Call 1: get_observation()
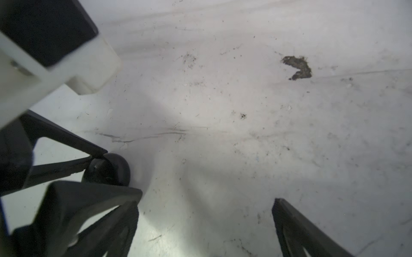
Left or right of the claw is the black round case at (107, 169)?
left
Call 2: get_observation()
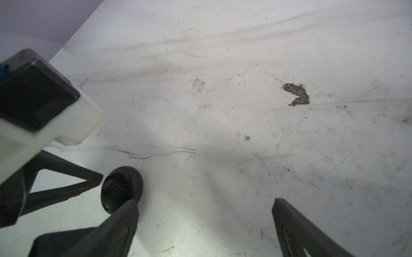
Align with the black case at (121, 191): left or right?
left
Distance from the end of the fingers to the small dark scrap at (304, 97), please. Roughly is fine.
151 millimetres
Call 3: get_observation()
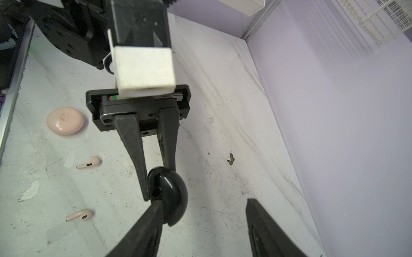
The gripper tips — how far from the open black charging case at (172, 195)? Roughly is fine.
42 millimetres
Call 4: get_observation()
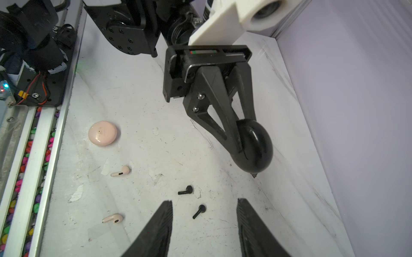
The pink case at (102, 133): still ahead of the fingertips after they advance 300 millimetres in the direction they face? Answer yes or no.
no
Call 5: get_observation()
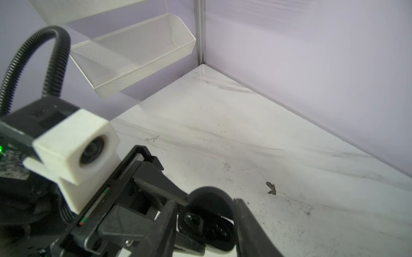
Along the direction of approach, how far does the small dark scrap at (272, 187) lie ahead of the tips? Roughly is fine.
207 millimetres
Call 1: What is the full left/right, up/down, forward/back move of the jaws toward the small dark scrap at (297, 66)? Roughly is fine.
right 95 millimetres, up 72 millimetres, forward 95 millimetres
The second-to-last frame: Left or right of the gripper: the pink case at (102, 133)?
left
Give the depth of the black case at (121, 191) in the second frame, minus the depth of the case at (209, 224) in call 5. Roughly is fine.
49 millimetres
